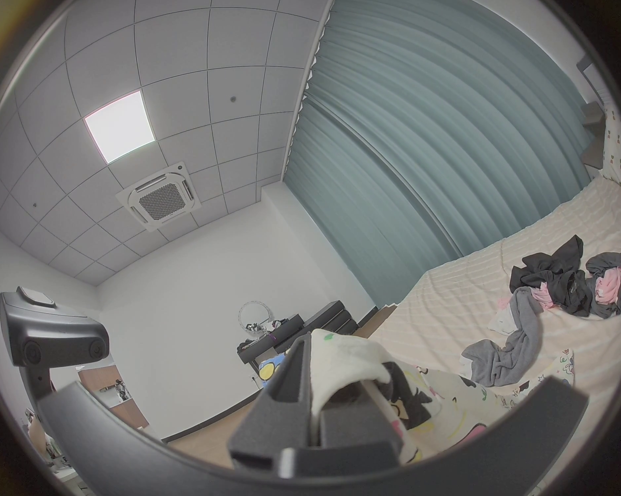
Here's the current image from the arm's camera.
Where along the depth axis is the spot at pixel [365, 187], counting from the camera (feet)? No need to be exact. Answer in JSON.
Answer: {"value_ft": 6}
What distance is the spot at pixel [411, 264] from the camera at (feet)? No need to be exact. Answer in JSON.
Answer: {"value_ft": 6}
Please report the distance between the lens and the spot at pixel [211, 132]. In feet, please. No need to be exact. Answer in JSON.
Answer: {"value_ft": 5}
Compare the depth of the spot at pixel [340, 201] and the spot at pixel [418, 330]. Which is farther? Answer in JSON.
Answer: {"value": "spot at pixel [340, 201]"}
